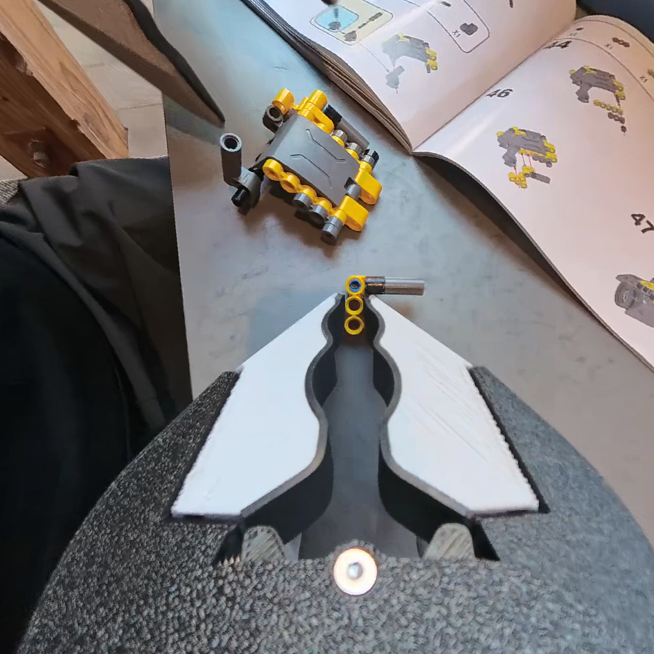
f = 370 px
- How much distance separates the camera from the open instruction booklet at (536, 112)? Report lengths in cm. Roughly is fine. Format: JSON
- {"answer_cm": 17}
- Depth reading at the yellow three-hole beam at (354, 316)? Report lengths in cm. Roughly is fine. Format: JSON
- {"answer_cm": 15}
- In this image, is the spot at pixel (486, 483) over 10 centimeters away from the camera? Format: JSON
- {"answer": false}
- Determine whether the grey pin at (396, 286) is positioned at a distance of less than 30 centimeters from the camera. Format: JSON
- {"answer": true}
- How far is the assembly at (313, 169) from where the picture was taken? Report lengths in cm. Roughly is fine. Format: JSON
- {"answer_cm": 15}
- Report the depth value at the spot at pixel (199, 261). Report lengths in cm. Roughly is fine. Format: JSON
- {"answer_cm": 17}
